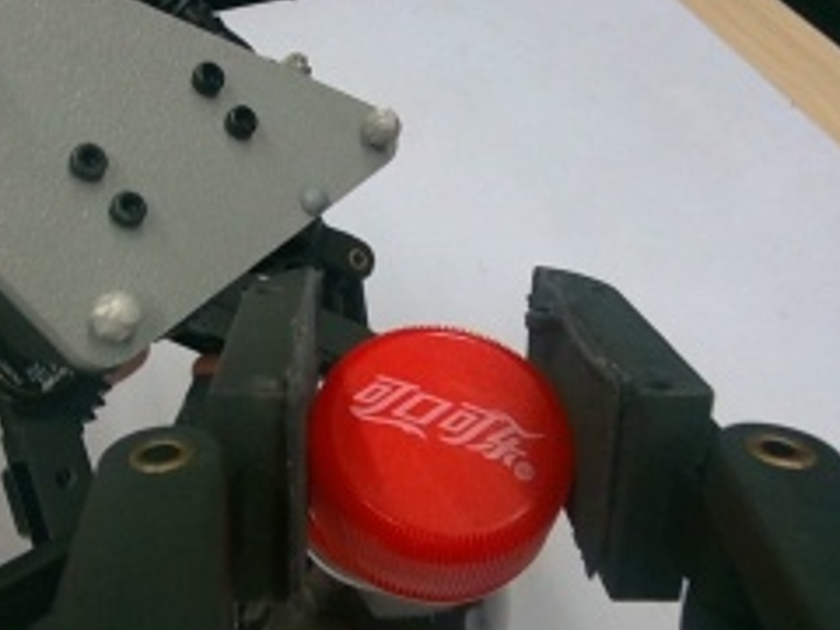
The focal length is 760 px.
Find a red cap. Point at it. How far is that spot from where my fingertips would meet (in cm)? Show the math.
Where the fingertips would meet: at (415, 330), depth ≈ 11.2 cm
Red cap: at (442, 442), depth ≈ 8.1 cm
Ahead = object depth − fingertip depth = 8.1 − 11.2 = -3.1 cm
Right of the fingertips ≈ 0.0 cm
Down from the fingertips ≈ 1.0 cm
Total distance = √(ahead² + right² + down²) = √((-3.1)² + 0.0² + 1.0²) = 3.3 cm
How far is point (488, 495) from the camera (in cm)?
7.8
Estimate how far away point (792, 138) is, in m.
0.430
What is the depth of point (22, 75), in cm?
9.0
